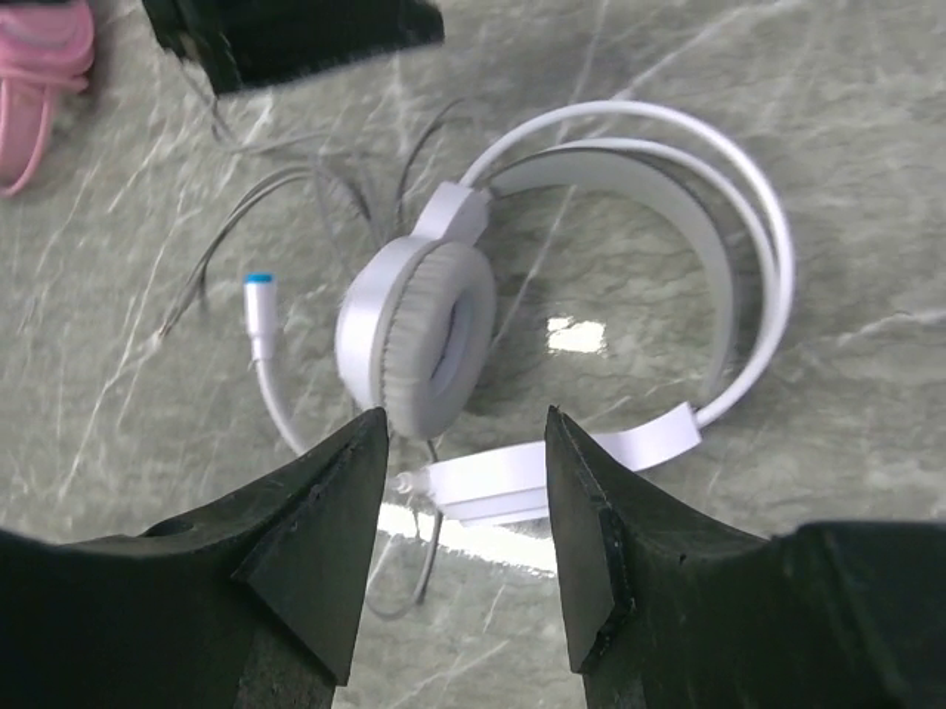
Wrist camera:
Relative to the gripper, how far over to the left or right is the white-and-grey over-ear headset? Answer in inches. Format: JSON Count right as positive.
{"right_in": -1}
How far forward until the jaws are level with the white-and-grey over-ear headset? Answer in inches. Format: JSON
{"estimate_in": 4}
